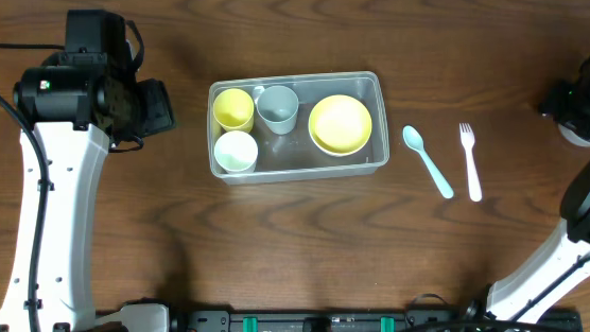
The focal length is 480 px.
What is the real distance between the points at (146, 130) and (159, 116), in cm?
2.5
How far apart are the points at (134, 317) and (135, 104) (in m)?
0.26
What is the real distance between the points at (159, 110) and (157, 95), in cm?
1.9
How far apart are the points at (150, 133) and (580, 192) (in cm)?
51.5
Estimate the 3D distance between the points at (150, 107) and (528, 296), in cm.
54.3
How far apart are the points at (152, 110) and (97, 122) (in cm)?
17.6
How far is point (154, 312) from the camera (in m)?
0.65
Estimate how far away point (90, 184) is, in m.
0.45
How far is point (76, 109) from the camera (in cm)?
43.4
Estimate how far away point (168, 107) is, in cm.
64.3
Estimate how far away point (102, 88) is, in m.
0.45
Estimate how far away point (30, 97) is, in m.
0.44
